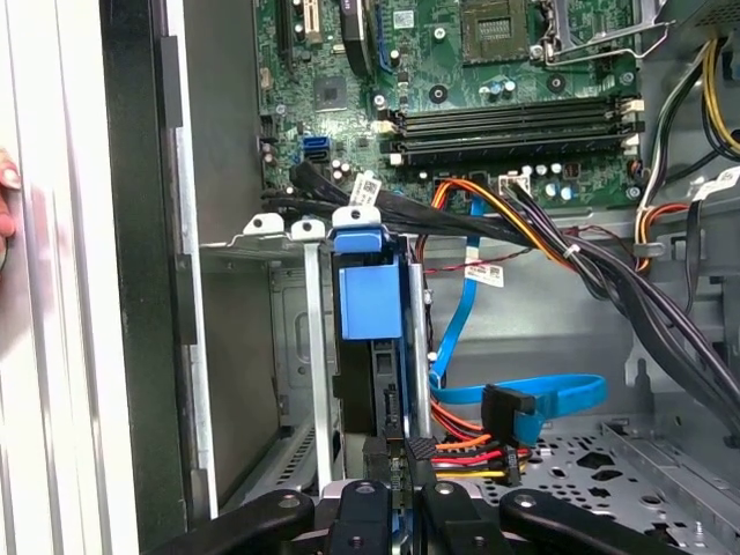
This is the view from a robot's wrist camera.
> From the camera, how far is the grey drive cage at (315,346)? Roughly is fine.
roughly 0.17 meters
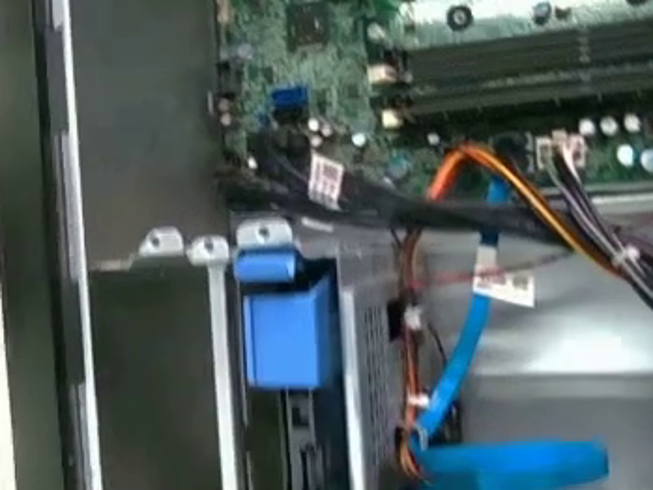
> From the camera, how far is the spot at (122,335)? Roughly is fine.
roughly 0.27 meters
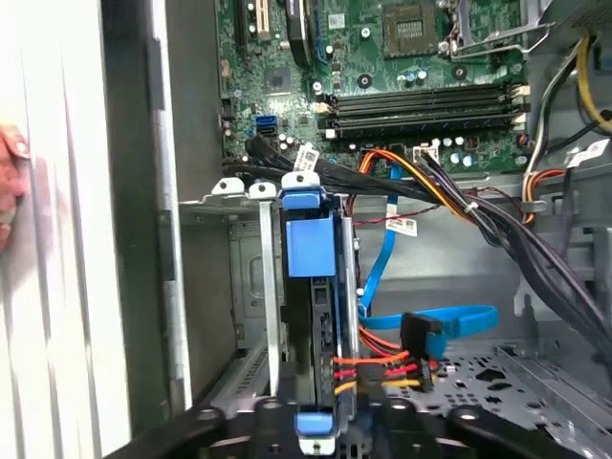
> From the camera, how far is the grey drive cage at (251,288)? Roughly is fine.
roughly 0.33 meters
